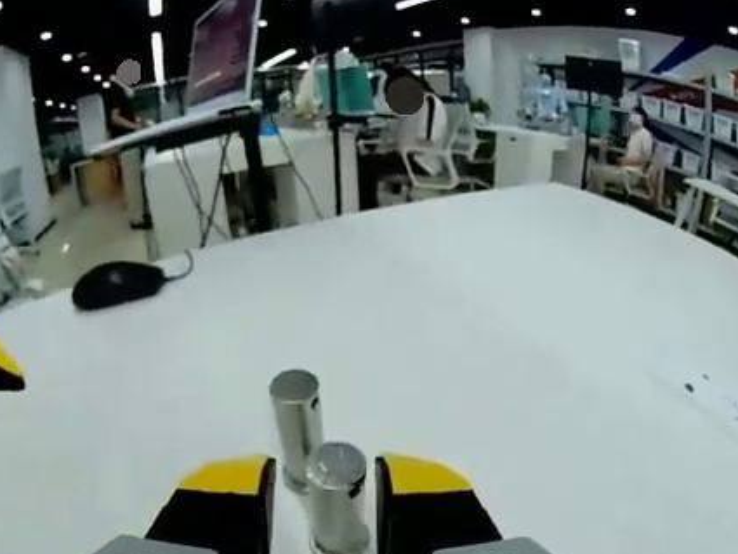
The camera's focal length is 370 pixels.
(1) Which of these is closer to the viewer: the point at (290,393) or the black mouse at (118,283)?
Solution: the point at (290,393)
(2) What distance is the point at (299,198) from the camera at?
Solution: 197.3 cm
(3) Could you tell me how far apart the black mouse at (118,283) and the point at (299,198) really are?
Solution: 172.5 cm
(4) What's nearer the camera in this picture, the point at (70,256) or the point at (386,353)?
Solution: the point at (386,353)
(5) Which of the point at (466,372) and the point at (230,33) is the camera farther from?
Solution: the point at (230,33)
